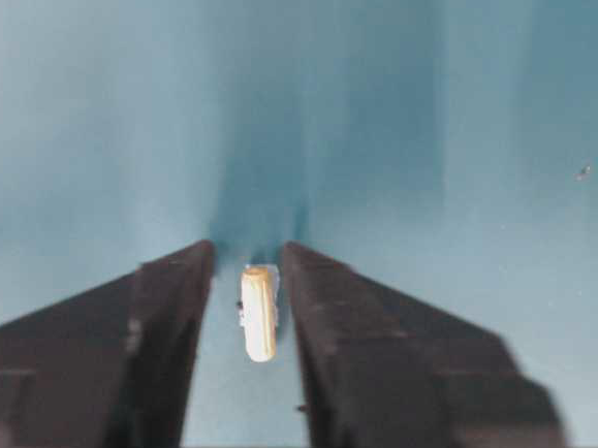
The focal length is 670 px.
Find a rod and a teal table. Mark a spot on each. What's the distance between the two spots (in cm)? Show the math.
Rod: at (258, 312), depth ≈ 14.2 cm
Teal table: at (433, 131), depth ≈ 14.2 cm
Difference across the image ≈ 5.3 cm
Depth difference = 14.2 - 14.2 = 0.0 cm
Total distance = sqrt(difference across the image^2 + depth difference^2) = sqrt(5.3^2 + 0.0^2) = 5.3 cm
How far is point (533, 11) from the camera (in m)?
0.14
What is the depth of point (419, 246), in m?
0.15
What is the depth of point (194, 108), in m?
0.14
